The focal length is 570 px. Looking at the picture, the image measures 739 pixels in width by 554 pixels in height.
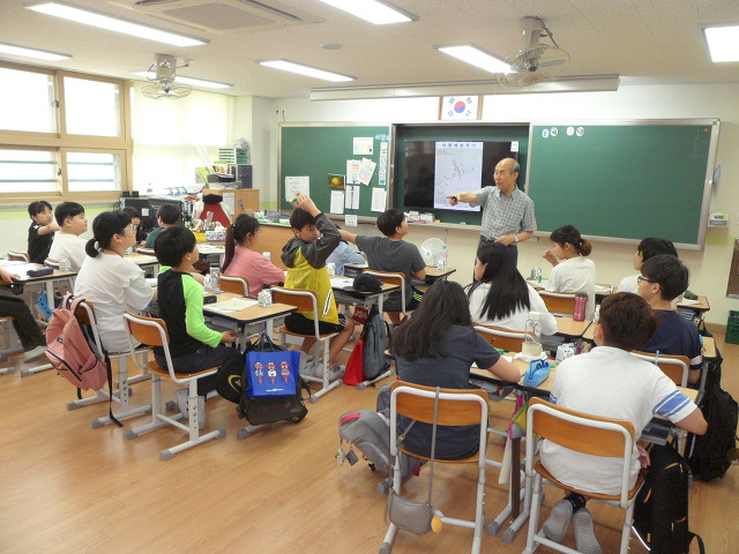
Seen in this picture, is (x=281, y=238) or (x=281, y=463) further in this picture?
(x=281, y=238)

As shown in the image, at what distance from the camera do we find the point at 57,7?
405cm

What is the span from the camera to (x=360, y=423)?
2.88m

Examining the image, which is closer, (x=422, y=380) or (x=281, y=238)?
(x=422, y=380)

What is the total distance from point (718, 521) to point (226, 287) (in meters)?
3.53

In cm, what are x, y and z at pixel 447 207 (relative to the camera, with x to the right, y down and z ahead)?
(110, -98, 798)

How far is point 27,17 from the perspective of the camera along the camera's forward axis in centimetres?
442

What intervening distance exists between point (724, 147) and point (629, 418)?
5.49m

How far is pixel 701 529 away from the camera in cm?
285

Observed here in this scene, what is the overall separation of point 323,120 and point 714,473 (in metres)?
7.18

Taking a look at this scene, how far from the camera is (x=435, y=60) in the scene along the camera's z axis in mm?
5594

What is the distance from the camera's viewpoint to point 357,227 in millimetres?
8812

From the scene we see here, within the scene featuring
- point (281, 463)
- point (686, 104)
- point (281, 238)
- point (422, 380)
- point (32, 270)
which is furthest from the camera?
point (281, 238)

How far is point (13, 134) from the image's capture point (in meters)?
6.95

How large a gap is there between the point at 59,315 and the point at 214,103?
637 centimetres

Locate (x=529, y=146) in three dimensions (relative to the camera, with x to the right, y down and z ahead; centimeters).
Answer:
(202, -165, 714)

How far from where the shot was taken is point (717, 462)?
323cm

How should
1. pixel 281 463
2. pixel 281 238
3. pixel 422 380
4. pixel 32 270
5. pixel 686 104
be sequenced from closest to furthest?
pixel 422 380
pixel 281 463
pixel 32 270
pixel 686 104
pixel 281 238

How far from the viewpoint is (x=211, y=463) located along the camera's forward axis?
3.35 m

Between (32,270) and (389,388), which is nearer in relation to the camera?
(389,388)

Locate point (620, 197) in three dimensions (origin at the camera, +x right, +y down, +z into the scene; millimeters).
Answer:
(2992, -942, 6750)

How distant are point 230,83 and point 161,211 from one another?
2.78m

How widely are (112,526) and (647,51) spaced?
17.0 ft
